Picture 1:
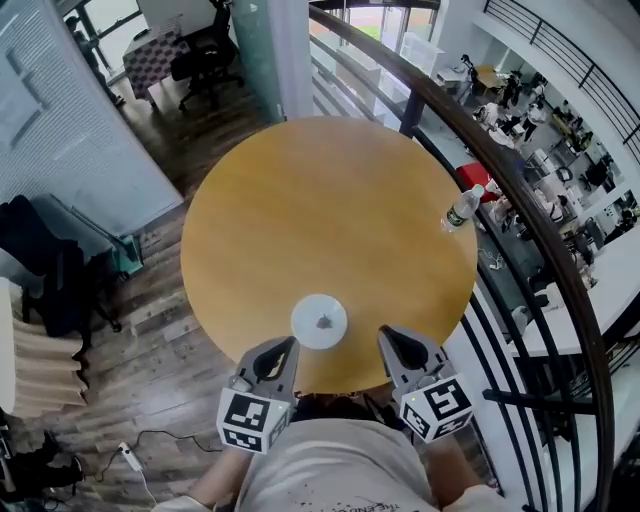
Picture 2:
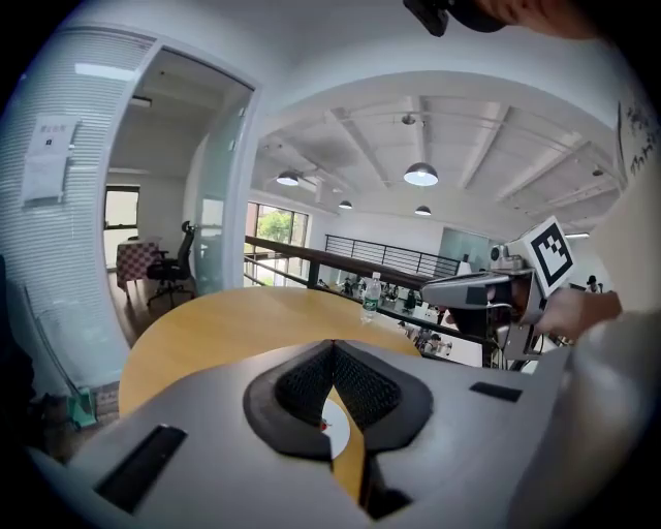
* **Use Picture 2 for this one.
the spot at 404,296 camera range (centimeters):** 635.4
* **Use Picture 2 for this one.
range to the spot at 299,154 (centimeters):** 367.5
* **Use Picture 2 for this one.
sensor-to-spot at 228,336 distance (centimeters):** 43.0
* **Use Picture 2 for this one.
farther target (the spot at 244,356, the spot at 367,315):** spot at 367,315
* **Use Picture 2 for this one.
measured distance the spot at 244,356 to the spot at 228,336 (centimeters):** 10.7
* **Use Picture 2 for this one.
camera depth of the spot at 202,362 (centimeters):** 30.8
